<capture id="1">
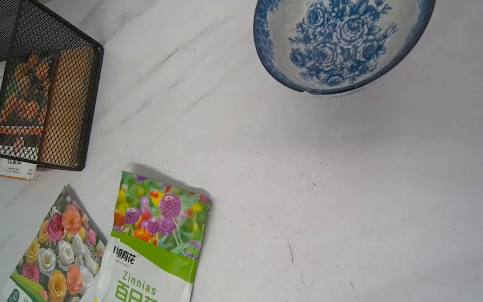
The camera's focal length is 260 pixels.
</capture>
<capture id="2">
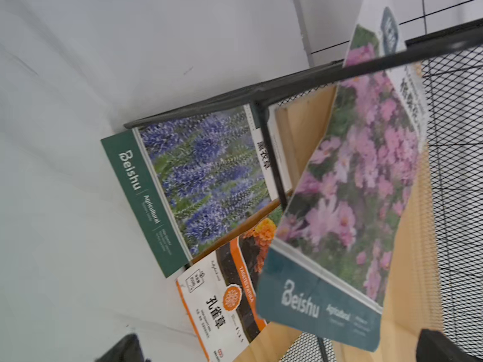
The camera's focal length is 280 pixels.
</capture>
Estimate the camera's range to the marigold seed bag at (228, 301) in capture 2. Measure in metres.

0.296 m.

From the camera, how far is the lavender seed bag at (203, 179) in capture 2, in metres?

0.278 m.

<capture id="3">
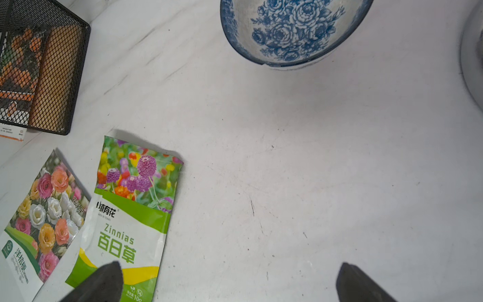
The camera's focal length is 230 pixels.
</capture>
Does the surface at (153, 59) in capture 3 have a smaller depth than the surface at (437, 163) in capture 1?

No.

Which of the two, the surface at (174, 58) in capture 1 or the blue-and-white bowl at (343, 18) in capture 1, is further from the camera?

The surface at (174, 58) in capture 1.

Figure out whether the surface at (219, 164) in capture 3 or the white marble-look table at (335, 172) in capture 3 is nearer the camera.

The white marble-look table at (335, 172) in capture 3.

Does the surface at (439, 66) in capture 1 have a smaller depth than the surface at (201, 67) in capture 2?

Yes.

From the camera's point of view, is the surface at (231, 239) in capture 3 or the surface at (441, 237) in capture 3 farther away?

The surface at (231, 239) in capture 3.

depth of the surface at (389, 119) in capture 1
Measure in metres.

0.207 m.

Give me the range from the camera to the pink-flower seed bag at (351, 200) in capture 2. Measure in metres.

0.133 m.

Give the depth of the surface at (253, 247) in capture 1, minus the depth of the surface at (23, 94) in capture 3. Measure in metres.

-0.118 m.

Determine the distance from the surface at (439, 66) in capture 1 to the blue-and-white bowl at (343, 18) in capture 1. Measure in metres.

0.084 m.

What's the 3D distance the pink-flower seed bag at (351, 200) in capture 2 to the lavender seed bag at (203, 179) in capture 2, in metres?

0.171 m.

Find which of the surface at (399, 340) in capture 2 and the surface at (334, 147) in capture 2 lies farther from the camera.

The surface at (399, 340) in capture 2.

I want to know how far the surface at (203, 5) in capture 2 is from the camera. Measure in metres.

0.277 m.

